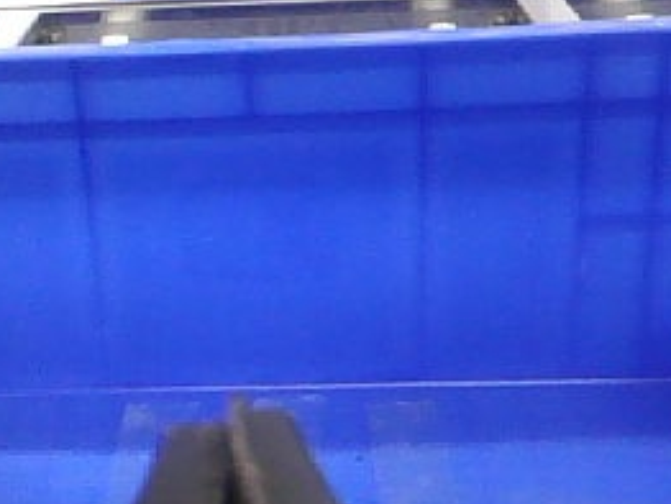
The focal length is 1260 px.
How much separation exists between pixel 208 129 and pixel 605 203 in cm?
16.5

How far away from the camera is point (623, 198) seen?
1.738 feet

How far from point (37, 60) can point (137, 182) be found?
0.214 feet

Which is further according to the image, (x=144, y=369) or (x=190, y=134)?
(x=144, y=369)

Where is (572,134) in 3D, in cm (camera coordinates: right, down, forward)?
(9.4, -4.8, 51.7)

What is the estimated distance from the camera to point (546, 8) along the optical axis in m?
1.131

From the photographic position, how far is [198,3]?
46.33 inches

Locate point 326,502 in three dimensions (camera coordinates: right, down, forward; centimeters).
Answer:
(-0.1, 1.9, 9.8)

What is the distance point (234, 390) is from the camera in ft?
1.828

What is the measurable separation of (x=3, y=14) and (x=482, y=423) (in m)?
0.788

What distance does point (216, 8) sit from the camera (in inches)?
46.12

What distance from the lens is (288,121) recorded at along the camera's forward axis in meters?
0.508

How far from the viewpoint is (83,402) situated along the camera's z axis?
1.812ft

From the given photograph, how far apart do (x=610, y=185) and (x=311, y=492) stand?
17.51 inches

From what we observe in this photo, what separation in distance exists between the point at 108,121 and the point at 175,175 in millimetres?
35

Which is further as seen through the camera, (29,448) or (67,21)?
(67,21)

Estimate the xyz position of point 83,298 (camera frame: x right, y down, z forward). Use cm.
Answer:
(-10.8, 2.0, 53.7)

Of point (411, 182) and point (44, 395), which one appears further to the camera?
point (44, 395)

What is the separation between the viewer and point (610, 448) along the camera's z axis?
0.524 m

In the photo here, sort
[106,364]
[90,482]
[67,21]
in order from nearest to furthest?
[90,482], [106,364], [67,21]

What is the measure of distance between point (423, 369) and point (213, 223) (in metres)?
0.113

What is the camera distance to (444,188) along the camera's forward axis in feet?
1.716

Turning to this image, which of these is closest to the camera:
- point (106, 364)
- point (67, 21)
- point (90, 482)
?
point (90, 482)
